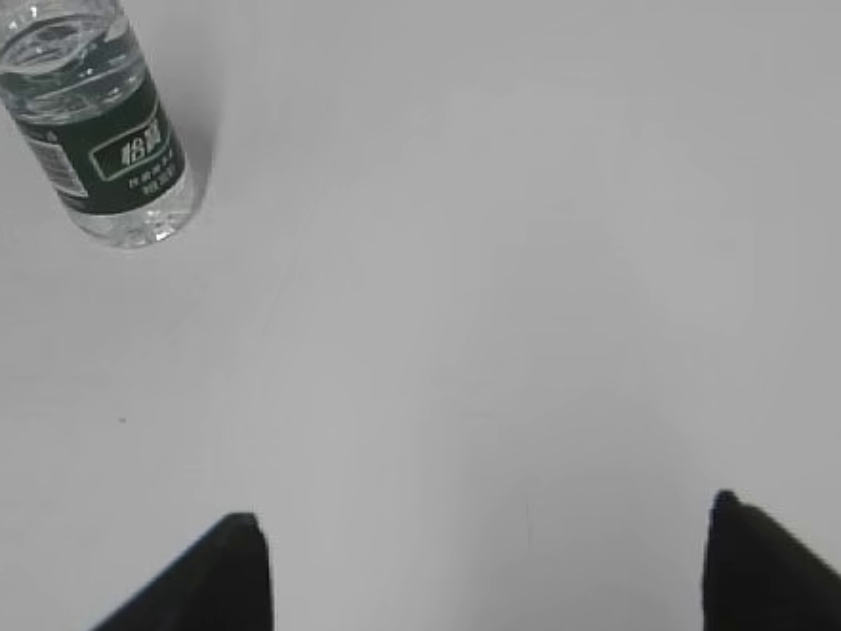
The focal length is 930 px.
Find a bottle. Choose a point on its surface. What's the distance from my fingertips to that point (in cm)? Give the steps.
Where the fingertips would meet: at (487, 558), depth ≈ 12.1 cm
Bottle: at (58, 52), depth ≈ 36.6 cm
Ahead = object depth - fingertip depth = 36.6 - 12.1 = 24.5 cm
Right of the fingertips ≈ -16.9 cm
Down from the fingertips ≈ -14.6 cm
Distance = √(ahead² + right² + down²) = √(24.5² + (-16.9)² + (-14.6)²) = 33.2 cm
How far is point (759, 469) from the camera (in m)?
0.368
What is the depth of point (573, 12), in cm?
54.9
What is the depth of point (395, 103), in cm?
50.7
